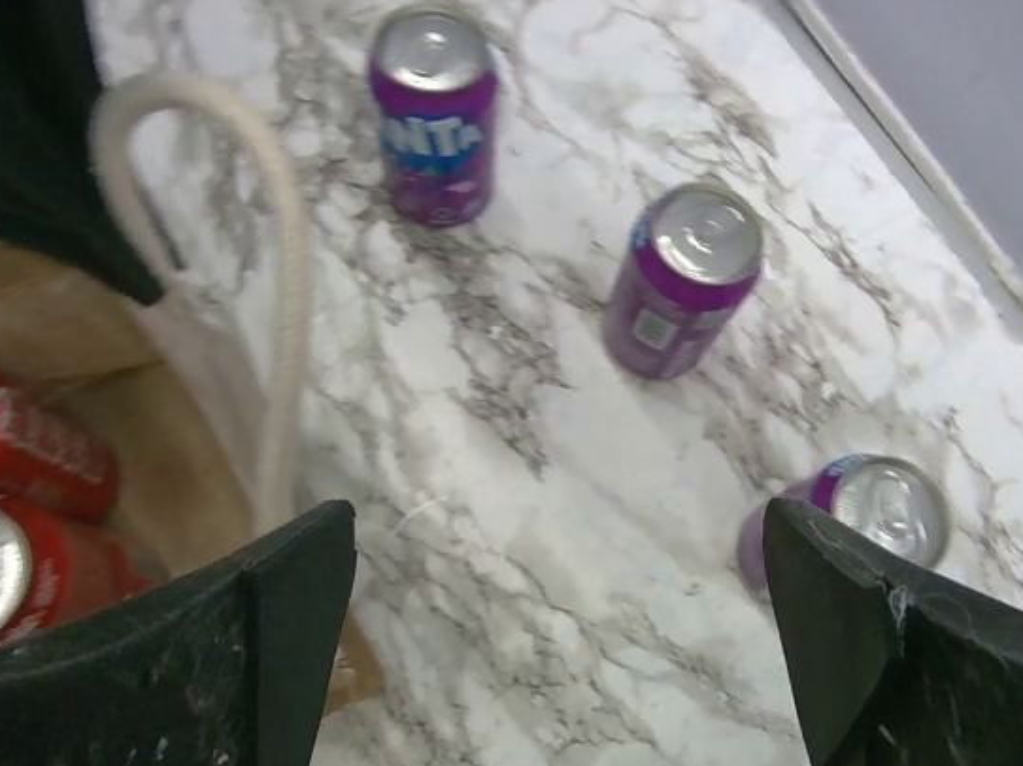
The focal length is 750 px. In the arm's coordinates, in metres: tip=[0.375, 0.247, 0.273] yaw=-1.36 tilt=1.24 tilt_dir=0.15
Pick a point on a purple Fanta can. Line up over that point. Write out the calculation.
Purple Fanta can: pixel (433, 78)
Spot straight below the gripper: (500, 623)
Offset right in the image ≈ -0.044 m
Offset up in the image ≈ 0.238 m
Image right, in the arm's axes = (cos(yaw), sin(yaw)) = (cos(-1.36), sin(-1.36)) = (0.209, -0.978)
Image up, in the arm's axes = (-sin(yaw), cos(yaw)) = (0.978, 0.209)
Move = offset right × image right + offset up × image up = -0.044 × (0.209, -0.978) + 0.238 × (0.978, 0.209) = (0.224, 0.093) m
New position = tip + move = (0.375, 0.247) + (0.224, 0.093) = (0.599, 0.340) m
Length of the move = √(0.224² + 0.093²) = 0.243 m
Lined up to begin with (within 0.02 m)? 0.243 ≥ 0.02, so no
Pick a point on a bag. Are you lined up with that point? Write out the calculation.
Bag: pixel (161, 380)
Spot straight below the gripper: (500, 623)
Offset right in the image ≈ -0.186 m
Offset up in the image ≈ 0.126 m
Image right, in the arm's axes = (cos(yaw), sin(yaw)) = (cos(-1.36), sin(-1.36)) = (0.209, -0.978)
Image up, in the arm's axes = (-sin(yaw), cos(yaw)) = (0.978, 0.209)
Move = offset right × image right + offset up × image up = -0.186 × (0.209, -0.978) + 0.126 × (0.978, 0.209) = (0.084, 0.208) m
New position = tip + move = (0.375, 0.247) + (0.084, 0.208) = (0.459, 0.455) m
Length of the move = √(0.084² + 0.208²) = 0.224 m
Lined up (within 0.02 m)? 0.224 ≥ 0.02, so no
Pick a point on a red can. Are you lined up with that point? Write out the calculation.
Red can: pixel (48, 463)
Spot straight below the gripper: (500, 623)
Offset right in the image ≈ -0.196 m
Offset up in the image ≈ 0.059 m
Image right, in the arm's axes = (cos(yaw), sin(yaw)) = (cos(-1.36), sin(-1.36)) = (0.209, -0.978)
Image up, in the arm's axes = (-sin(yaw), cos(yaw)) = (0.978, 0.209)
Move = offset right × image right + offset up × image up = -0.196 × (0.209, -0.978) + 0.059 × (0.978, 0.209) = (0.017, 0.204) m
New position = tip + move = (0.375, 0.247) + (0.017, 0.204) = (0.392, 0.451) m
Length of the move = √(0.017² + 0.204²) = 0.205 m
Lined up (within 0.02 m)? 0.205 ≥ 0.02, so no
